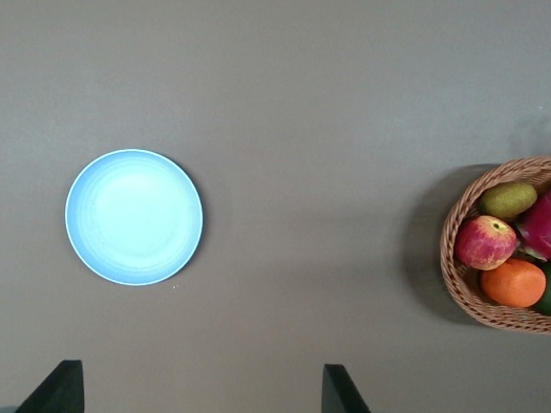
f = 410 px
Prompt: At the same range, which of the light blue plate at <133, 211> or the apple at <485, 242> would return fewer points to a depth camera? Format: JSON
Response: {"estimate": "the apple"}

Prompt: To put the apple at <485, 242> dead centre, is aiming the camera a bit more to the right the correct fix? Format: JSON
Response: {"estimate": "yes"}

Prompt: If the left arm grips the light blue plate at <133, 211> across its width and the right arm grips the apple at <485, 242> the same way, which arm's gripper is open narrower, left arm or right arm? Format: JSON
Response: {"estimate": "right arm"}

